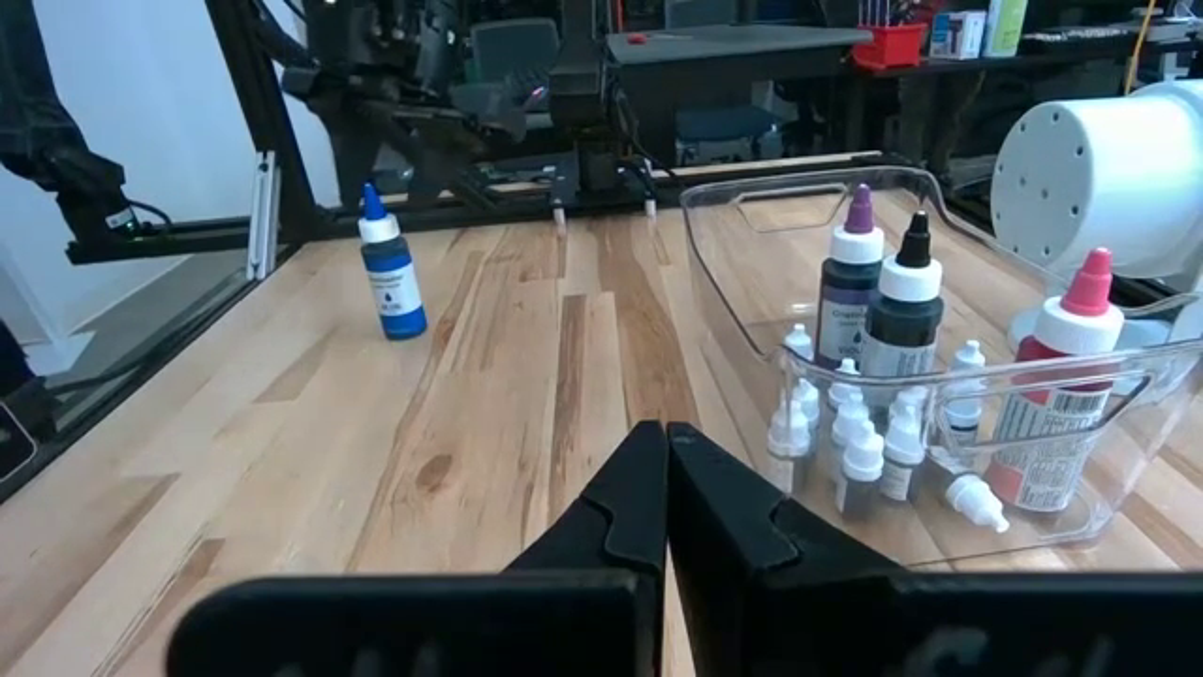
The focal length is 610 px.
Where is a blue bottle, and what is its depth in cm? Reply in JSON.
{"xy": [386, 251], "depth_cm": 45.3}
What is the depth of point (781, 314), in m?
0.473
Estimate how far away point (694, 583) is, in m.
0.082
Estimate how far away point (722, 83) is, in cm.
110.9
